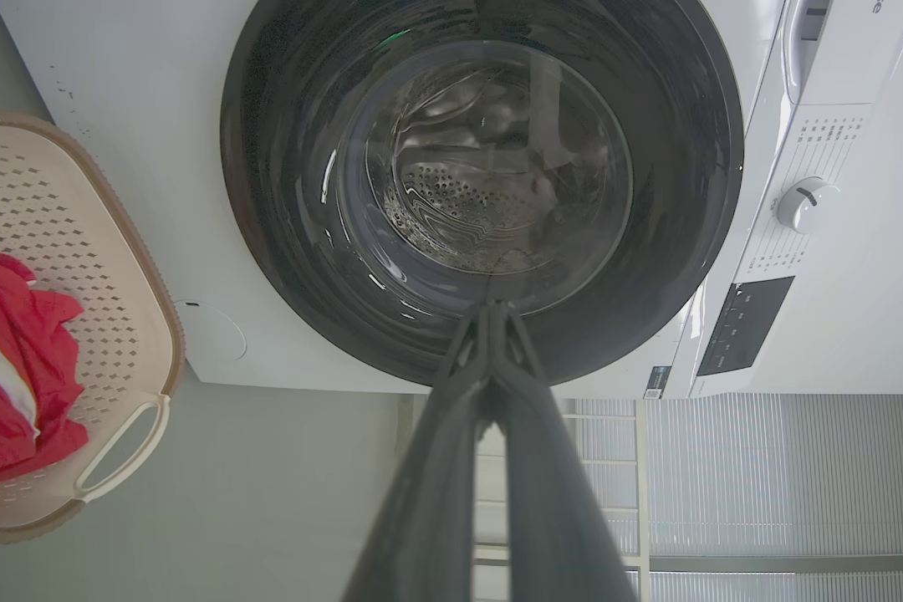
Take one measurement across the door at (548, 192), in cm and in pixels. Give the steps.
True size ≈ 49.3 cm
Edges: (227, 192), (737, 192)
Size in the image = 737 − 227 = 510 px
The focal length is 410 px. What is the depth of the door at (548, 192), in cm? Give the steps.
Distance from the camera = focal length × true size ÷ size in the image = 410 × 49.3 ÷ 510 = 39.6 cm
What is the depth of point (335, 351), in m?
0.572
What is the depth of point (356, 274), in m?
0.478
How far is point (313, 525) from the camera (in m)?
1.026
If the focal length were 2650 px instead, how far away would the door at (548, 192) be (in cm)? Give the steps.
Distance from the camera = focal length × true size ÷ size in the image = 2650 × 49.3 ÷ 510 = 256.2 cm
